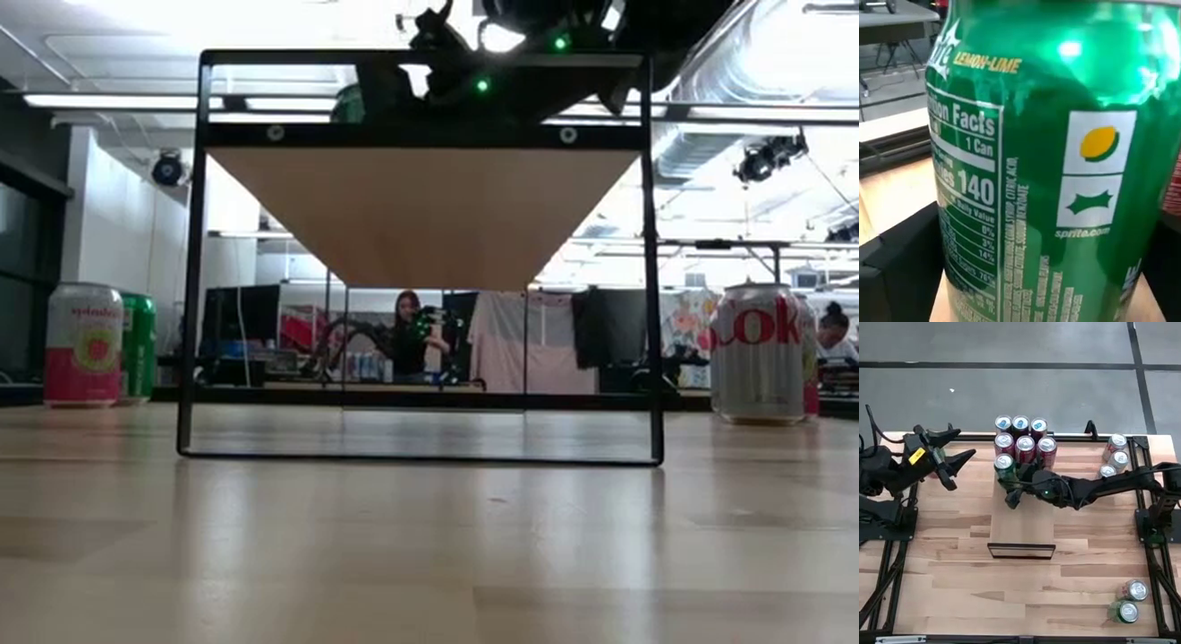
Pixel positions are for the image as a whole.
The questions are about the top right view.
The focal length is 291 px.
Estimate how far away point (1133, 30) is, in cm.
5.7
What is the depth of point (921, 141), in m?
0.498
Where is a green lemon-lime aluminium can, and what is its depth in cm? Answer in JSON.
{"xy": [1057, 161], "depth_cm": 6.0}
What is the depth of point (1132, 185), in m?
0.065
